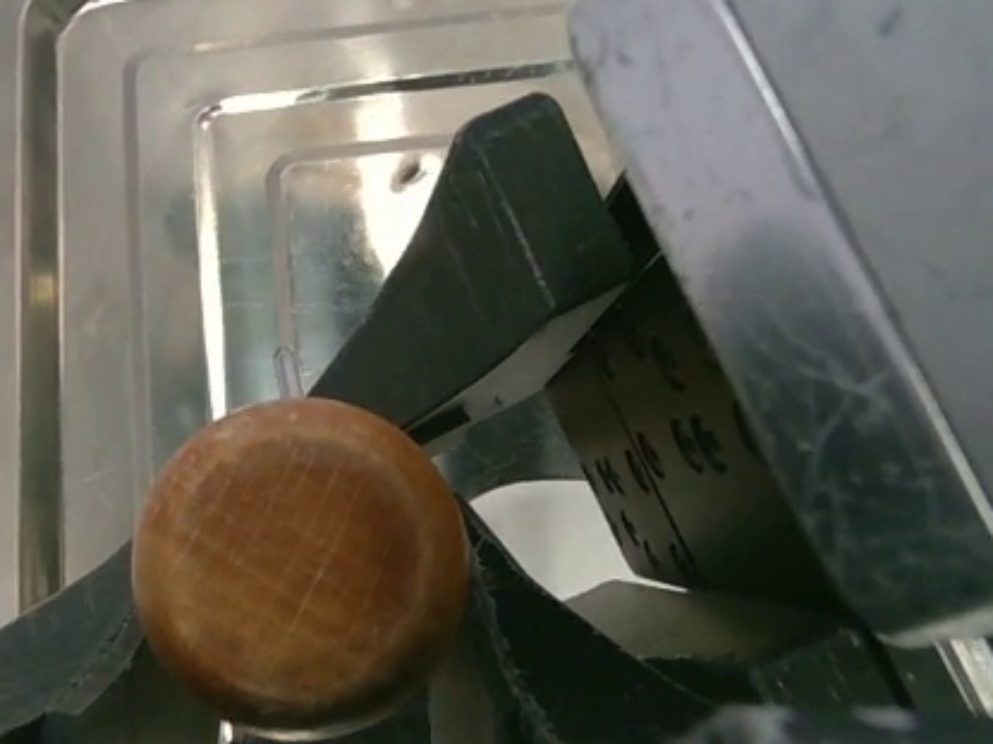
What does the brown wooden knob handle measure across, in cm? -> around 2.8 centimeters
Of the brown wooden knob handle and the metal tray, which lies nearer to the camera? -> the brown wooden knob handle
